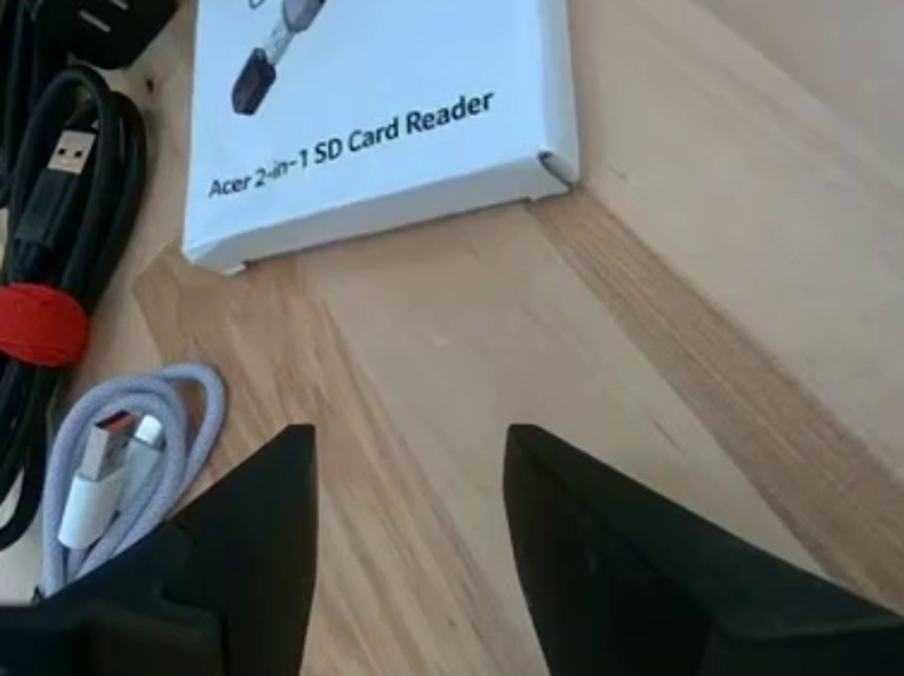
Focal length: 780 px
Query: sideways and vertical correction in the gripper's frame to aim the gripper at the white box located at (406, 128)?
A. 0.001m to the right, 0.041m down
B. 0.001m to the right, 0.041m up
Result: B.
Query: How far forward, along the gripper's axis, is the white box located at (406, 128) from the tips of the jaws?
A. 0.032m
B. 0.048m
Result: B.
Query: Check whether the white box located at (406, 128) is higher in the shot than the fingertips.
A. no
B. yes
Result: B.
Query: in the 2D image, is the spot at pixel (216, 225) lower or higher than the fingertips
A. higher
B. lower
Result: A.
